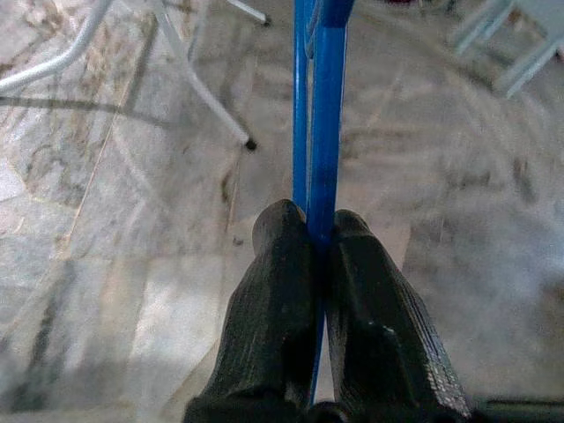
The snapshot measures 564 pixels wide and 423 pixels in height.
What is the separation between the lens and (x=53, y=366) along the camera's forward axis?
24.56 inches

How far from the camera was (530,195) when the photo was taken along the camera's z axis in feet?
3.936

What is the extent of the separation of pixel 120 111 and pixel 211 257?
41.8 centimetres

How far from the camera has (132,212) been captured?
2.513 ft

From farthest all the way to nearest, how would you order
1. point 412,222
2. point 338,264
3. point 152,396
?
point 412,222
point 152,396
point 338,264

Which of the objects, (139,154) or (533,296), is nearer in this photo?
(139,154)

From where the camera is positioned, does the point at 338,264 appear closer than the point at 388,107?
Yes

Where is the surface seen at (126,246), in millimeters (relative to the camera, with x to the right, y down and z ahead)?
(-320, 80, 736)

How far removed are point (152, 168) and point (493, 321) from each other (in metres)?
0.942

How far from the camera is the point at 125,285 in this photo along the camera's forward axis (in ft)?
2.323

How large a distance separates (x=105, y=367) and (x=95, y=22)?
0.636 m

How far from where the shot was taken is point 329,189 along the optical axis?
0.242 feet

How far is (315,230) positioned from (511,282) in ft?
3.787

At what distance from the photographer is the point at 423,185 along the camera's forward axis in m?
1.055

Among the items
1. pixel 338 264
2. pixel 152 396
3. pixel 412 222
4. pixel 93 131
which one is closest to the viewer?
pixel 338 264

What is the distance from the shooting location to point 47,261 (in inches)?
26.98

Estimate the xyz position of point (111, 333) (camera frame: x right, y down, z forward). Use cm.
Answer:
(-31.9, 23.6, 66.9)

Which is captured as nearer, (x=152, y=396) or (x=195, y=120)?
(x=152, y=396)

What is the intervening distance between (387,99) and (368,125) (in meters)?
0.152

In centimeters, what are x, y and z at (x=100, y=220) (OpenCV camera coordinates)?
(-37.6, 2.7, 74.2)

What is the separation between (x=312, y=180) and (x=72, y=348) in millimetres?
733

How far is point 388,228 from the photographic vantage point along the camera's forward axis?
94.8 centimetres

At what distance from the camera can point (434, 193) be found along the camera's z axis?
1058mm
